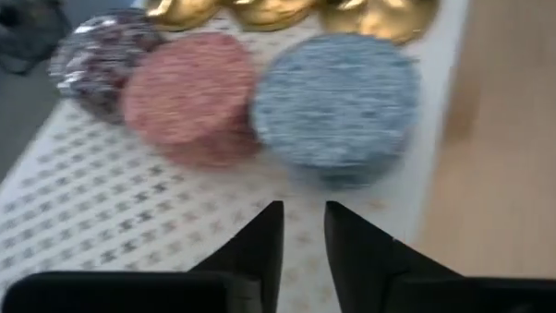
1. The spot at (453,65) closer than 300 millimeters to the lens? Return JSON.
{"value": true}
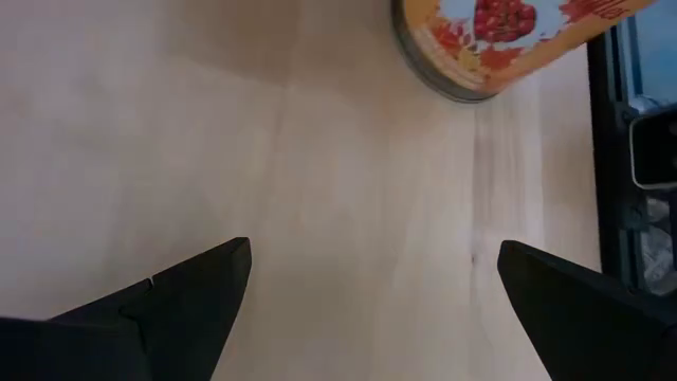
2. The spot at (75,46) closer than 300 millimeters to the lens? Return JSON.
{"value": true}
